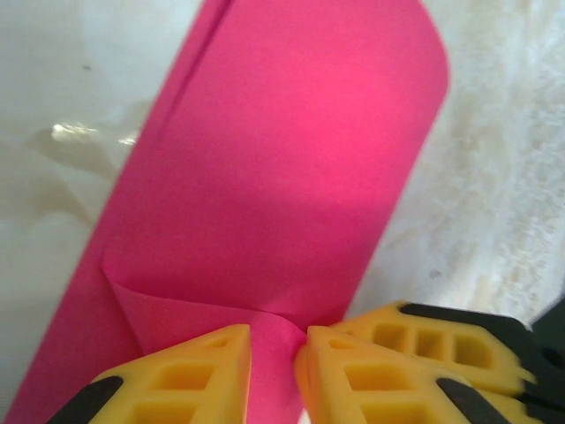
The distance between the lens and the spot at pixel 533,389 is 0.080 m.
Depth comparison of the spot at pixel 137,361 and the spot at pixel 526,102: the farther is the spot at pixel 526,102.
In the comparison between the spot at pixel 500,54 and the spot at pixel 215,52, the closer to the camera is the spot at pixel 215,52.
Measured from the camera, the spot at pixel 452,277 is 0.201 m away.
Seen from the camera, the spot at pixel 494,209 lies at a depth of 0.225 m.
